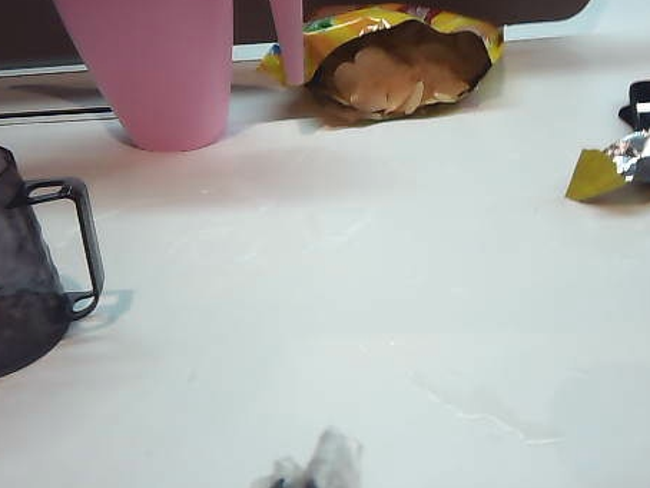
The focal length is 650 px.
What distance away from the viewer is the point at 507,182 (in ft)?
1.476

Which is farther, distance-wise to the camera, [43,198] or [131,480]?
[43,198]

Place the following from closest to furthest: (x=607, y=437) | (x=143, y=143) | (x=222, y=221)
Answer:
(x=607, y=437), (x=222, y=221), (x=143, y=143)

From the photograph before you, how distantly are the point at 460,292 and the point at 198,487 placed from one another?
0.168 meters

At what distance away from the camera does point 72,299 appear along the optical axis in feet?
1.205

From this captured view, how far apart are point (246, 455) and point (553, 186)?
278 millimetres

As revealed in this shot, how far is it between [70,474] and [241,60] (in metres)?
0.566

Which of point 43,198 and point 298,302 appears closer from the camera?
point 43,198

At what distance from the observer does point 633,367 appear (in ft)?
0.963

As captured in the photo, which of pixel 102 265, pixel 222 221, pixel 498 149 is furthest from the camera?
pixel 498 149

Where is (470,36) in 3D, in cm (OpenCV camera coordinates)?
(12.6, -18.0, 55.9)

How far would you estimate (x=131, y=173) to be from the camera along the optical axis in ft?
1.739

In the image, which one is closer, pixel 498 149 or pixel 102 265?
pixel 102 265

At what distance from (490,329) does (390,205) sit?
0.141 m

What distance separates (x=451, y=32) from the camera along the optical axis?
1.820ft

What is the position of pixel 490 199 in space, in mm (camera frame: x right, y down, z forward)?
(111, -30, 434)

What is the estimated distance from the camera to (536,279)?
1.164 feet

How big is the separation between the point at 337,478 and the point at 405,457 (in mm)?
29

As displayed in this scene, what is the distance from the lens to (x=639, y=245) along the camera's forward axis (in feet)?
1.215

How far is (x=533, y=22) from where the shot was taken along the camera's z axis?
0.690 m

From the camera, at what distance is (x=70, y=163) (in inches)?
22.04

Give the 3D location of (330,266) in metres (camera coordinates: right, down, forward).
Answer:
(0.003, 0.014, 0.388)

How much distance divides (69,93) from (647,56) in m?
0.599
